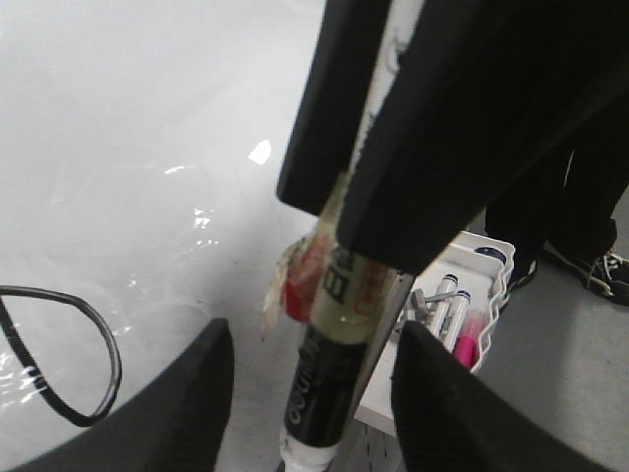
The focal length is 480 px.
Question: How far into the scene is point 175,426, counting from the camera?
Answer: Approximately 7 cm

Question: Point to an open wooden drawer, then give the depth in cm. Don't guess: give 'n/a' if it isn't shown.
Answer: n/a

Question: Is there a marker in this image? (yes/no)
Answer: Yes

